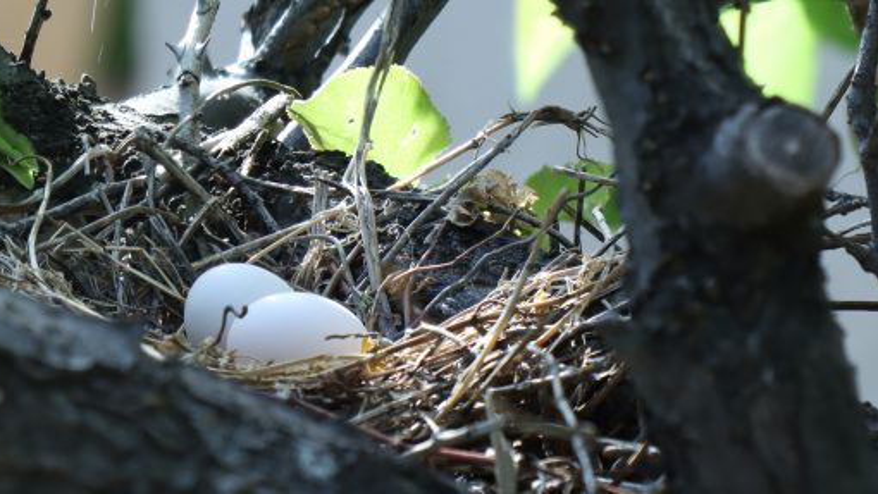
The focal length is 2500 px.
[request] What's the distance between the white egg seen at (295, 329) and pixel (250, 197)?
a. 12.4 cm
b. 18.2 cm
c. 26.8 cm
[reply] a. 12.4 cm
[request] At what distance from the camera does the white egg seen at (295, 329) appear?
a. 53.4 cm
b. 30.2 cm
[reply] a. 53.4 cm
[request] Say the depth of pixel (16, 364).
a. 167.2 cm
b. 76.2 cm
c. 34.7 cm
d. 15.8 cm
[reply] c. 34.7 cm
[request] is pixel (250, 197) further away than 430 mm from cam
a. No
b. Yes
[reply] b. Yes
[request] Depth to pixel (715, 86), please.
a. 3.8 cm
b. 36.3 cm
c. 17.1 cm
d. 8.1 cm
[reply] b. 36.3 cm
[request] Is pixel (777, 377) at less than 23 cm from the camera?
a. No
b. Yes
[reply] a. No
